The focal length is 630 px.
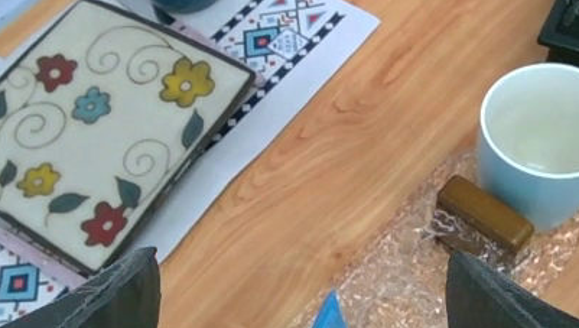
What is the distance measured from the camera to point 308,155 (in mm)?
508

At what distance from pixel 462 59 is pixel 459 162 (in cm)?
10.2

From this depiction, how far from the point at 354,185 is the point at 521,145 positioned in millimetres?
128

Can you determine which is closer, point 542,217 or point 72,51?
point 542,217

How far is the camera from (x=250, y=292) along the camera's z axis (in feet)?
1.50

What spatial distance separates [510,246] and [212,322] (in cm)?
21.5

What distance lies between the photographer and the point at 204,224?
19.34 inches

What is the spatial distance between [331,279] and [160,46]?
0.26m

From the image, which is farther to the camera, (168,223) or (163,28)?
(163,28)

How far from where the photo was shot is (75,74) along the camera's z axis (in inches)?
22.60

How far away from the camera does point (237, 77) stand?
53.2 centimetres

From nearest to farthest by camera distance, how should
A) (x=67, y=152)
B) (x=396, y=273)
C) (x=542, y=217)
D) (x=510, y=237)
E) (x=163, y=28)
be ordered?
1. (x=510, y=237)
2. (x=542, y=217)
3. (x=396, y=273)
4. (x=67, y=152)
5. (x=163, y=28)

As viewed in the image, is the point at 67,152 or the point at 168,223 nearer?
the point at 168,223

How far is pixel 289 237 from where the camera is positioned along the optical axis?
47.3cm

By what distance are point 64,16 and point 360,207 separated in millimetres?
342

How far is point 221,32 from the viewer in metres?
0.59

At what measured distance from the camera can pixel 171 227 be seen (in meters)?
0.49

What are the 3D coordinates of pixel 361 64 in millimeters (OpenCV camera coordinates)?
(63, -86, 544)

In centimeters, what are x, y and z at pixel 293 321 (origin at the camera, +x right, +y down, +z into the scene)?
(0.3, 11.2, 44.0)

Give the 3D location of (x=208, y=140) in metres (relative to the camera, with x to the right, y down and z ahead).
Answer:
(-0.065, -0.018, 0.509)

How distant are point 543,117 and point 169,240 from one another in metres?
0.28

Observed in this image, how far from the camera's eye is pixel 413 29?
55.5 cm

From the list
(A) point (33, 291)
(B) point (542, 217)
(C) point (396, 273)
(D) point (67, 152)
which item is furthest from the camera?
(D) point (67, 152)
